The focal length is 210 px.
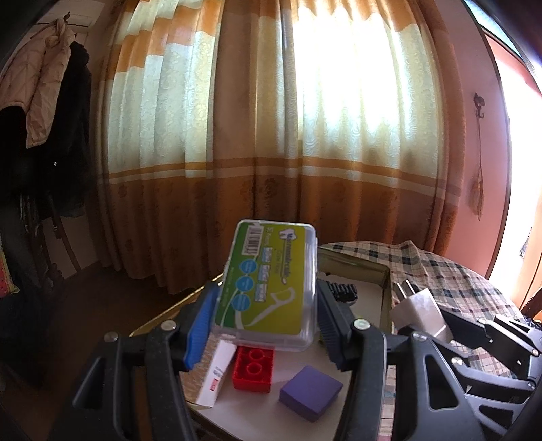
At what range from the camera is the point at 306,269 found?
0.362ft

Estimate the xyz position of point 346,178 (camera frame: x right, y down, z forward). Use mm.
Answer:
(276, -182, 646)

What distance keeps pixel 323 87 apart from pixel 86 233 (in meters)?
1.75

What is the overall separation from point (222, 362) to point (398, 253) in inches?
17.37

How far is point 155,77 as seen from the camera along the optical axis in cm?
73.0

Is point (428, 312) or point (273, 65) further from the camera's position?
point (273, 65)

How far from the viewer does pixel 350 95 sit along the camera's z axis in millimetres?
556

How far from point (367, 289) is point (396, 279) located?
0.316 feet

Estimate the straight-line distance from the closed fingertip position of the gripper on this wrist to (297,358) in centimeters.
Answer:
10.8

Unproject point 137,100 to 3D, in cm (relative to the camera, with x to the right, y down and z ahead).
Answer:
(-70.1, -72.7, 80.9)

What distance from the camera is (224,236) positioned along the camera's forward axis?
0.75 meters

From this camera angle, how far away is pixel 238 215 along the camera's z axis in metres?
0.76

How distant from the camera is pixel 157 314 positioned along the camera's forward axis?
97.7cm

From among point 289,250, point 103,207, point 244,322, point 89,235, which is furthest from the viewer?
point 89,235

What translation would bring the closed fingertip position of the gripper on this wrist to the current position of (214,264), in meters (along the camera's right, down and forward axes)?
(-0.209, 0.100, 0.714)

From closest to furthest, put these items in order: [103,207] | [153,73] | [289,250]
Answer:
[289,250] < [153,73] < [103,207]

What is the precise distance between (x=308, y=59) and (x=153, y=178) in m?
0.86

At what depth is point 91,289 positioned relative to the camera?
3.472 feet

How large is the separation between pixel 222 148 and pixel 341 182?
0.43m

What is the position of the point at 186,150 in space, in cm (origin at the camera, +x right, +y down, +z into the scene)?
(-33.2, -34.9, 78.9)

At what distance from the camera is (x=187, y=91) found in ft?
2.32

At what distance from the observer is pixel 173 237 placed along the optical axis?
0.98 meters

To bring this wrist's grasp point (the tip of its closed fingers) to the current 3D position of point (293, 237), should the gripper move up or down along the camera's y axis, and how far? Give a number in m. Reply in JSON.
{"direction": "up", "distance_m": 0.031}

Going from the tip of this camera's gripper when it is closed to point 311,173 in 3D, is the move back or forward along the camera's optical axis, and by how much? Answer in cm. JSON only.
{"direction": "forward", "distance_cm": 54.4}

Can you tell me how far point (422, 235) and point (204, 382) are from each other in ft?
2.61

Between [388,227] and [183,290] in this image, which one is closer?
[388,227]

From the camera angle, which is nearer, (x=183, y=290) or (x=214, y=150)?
(x=214, y=150)
